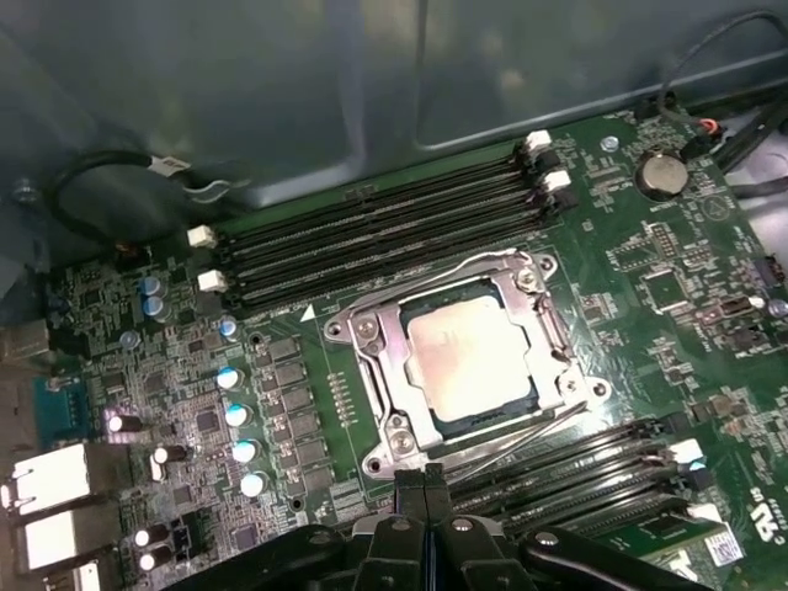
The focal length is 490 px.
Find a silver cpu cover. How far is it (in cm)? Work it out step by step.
Position in the image: (483, 351)
Endpoints: (368, 396), (563, 326)
Apparent size = √((563 − 368)² + (396 − 326)²) = 207 px
True size ≈ 8.3 cm
Depth = focal length × true size ÷ apparent size = 490 × 8.3 ÷ 207 = 19.6 cm
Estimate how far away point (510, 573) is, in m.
0.089
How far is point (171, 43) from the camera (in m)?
0.132
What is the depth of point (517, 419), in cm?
18.9
